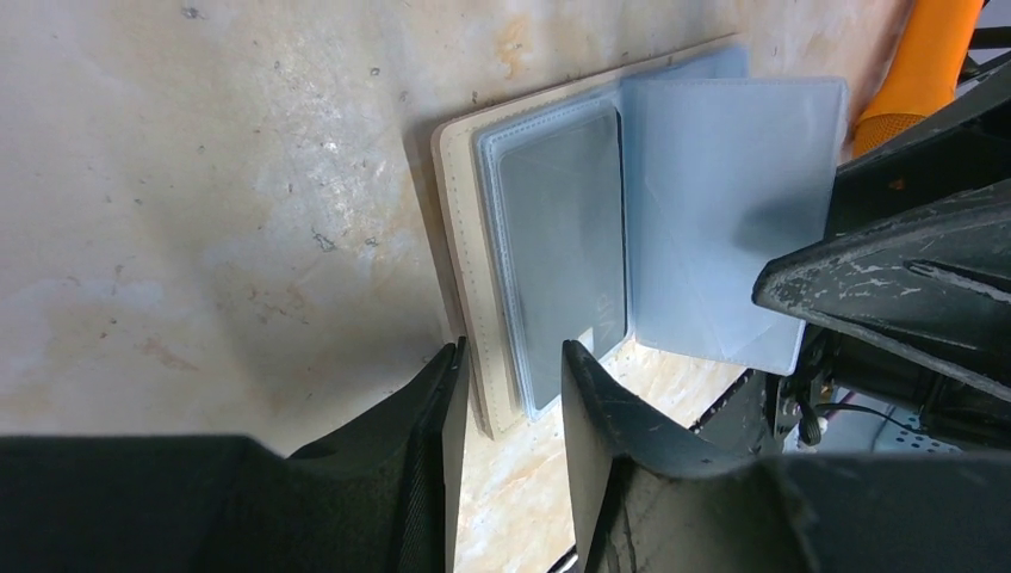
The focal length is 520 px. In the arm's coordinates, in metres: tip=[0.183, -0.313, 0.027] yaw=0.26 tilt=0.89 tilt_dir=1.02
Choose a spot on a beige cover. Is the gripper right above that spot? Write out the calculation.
Beige cover: pixel (478, 291)
Where the gripper would land: (494, 344)
Error right in the picture: about -0.007 m
Error up in the picture: about 0.018 m
Picture right, in the arm's axes = (cos(yaw), sin(yaw)) = (cos(0.26), sin(0.26)) = (0.966, 0.257)
Picture up, in the arm's axes = (-sin(yaw), cos(yaw)) = (-0.257, 0.966)
Move = error right * picture right + error up * picture up = -0.007 * (0.966, 0.257) + 0.018 * (-0.257, 0.966) = (-0.011, 0.016) m
Target = tip + move = (0.183, -0.313) + (-0.011, 0.016) = (0.172, -0.297) m
Distance to move = sqrt((-0.011)^2 + 0.016^2) = 0.019 m
Lined up (within 0.02 m)? 0.019 < 0.02, so yes
